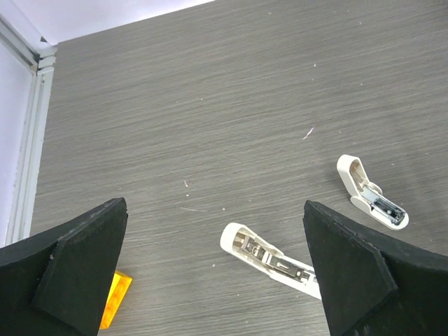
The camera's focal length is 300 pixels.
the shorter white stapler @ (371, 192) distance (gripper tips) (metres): 0.27
